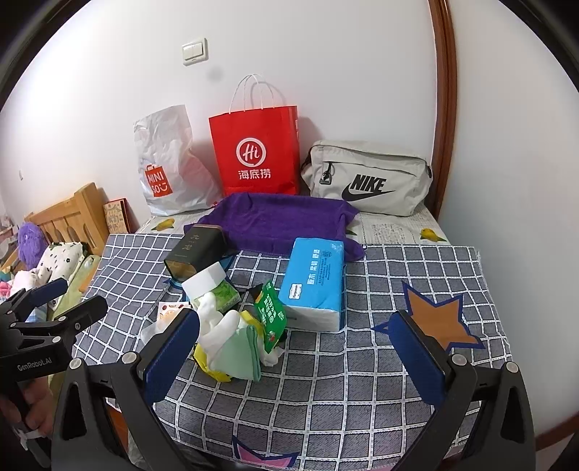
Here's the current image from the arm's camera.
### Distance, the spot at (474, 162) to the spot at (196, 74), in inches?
Roughly 35.7 inches.

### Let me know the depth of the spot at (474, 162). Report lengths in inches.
Roughly 18.2 inches.

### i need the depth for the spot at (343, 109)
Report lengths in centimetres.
Roughly 58.3 centimetres.

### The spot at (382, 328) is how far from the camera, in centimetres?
Roughly 30.0 centimetres.

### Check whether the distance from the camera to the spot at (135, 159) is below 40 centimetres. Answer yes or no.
No.

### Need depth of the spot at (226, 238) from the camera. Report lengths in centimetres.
Roughly 46.2 centimetres.

